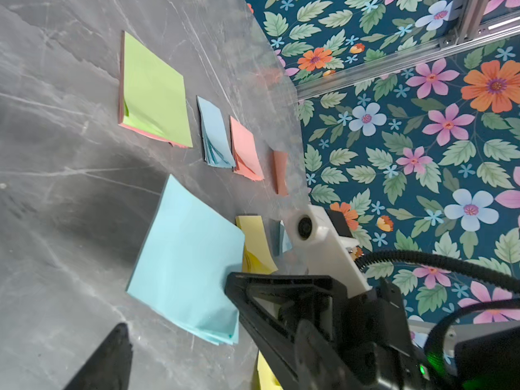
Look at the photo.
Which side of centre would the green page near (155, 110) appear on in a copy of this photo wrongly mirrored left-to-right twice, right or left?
left
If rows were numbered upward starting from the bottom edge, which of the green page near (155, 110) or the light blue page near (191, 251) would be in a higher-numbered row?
the green page
